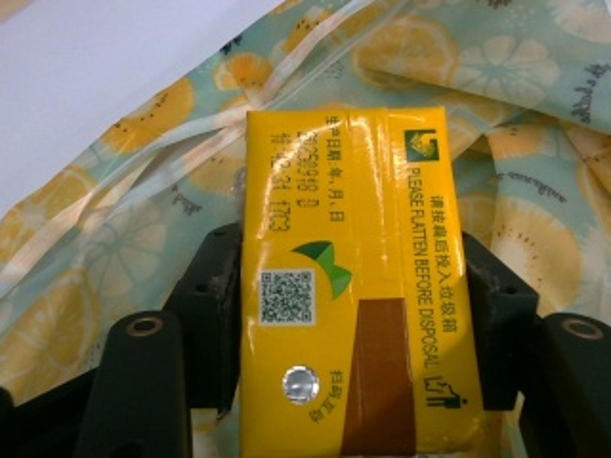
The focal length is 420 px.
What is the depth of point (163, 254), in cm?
16.4
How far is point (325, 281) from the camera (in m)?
0.08
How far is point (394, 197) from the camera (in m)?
0.08
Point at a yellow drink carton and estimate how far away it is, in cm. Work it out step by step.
Location: (358, 287)
Opposite edges: (240, 285), (465, 279)
Size in pixels = sqrt((465 - 240)^2 + (285 - 279)^2) = 225 px
Actual size ≈ 4.2 cm
Depth = focal length * actual size / size in pixels = 420 * 4.2 / 225 = 7.8 cm
